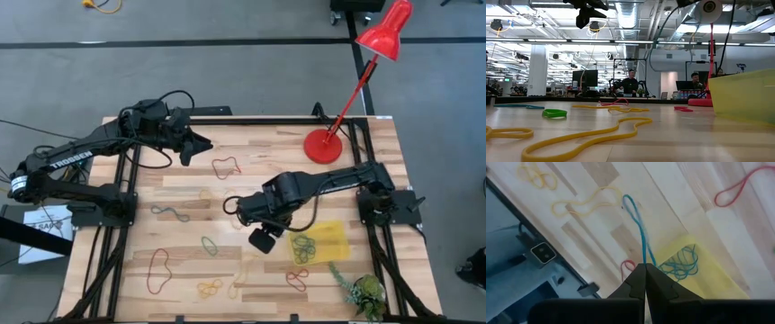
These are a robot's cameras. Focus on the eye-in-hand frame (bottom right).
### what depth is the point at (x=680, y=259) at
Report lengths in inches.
Approximately 12.3 inches.

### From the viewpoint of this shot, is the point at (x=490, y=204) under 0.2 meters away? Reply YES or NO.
NO.

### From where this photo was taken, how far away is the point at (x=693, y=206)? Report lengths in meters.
Approximately 0.267 meters.

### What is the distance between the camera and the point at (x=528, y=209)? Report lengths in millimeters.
Approximately 324 millimeters.

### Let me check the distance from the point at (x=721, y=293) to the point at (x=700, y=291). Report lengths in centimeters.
Approximately 4.5 centimeters.

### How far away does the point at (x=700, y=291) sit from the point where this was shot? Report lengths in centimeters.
Approximately 33.5 centimeters.

